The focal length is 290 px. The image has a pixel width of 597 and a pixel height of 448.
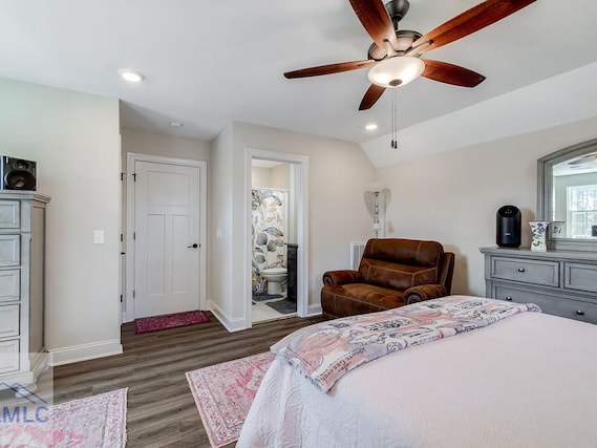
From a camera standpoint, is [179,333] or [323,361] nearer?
[323,361]

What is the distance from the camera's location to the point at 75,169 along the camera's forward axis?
103 inches

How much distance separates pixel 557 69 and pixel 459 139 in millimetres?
1160

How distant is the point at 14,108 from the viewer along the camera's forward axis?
2408 mm

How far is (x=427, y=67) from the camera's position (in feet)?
5.95

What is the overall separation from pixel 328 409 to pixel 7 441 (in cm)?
192

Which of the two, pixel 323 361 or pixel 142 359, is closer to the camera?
pixel 323 361

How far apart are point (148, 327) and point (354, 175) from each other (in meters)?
3.42

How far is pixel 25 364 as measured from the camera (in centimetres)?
205

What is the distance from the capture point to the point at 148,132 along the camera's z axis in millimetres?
3773

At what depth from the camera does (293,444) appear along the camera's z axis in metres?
1.15

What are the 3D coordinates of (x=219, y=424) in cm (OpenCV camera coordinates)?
(-49, 125, 178)

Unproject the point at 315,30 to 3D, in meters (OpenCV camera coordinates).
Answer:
(0.11, -1.23, 1.82)

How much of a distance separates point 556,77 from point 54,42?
3.82 metres

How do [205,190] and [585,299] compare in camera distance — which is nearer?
[585,299]

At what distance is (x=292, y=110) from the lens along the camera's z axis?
3081 mm

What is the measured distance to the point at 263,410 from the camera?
1.27 metres

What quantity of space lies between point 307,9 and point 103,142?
7.38 ft

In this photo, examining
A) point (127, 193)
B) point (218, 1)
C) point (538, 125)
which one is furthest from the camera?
point (127, 193)

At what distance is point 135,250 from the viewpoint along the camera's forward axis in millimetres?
3716

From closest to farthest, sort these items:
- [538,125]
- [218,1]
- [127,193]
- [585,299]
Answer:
[218,1], [585,299], [538,125], [127,193]

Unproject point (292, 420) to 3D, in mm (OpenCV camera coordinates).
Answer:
(-26, 801, 1171)

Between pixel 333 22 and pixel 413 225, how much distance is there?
296cm
